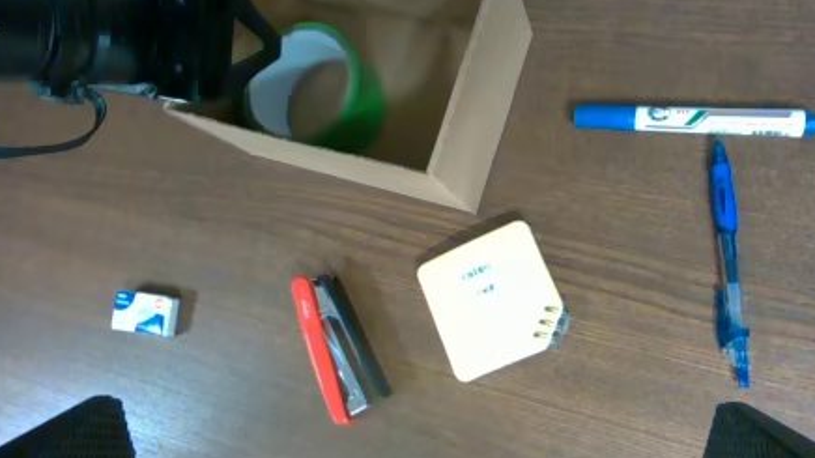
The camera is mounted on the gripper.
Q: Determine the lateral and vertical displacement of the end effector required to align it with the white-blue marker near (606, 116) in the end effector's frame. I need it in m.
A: Right by 0.116 meters, then down by 0.037 meters.
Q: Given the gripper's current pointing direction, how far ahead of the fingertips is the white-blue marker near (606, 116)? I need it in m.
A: ~0.302 meters.
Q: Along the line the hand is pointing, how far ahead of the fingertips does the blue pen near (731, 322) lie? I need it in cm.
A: ~21.4 centimeters.
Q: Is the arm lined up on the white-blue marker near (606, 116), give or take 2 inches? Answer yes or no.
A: No.
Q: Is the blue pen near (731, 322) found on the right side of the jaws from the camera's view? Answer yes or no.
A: Yes.
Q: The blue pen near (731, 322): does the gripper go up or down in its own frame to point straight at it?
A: Down.
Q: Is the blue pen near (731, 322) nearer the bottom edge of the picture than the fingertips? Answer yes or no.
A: No.
